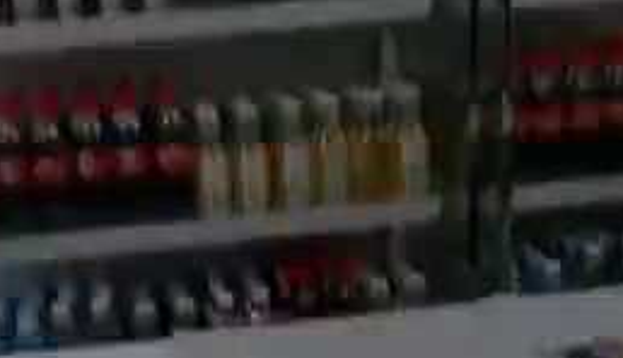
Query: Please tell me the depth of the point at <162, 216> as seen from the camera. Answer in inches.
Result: 54.1 inches
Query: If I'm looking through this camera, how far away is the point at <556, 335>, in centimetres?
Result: 63.9 centimetres
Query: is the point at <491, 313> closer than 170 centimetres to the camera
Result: yes
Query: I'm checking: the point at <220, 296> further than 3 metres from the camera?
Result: no
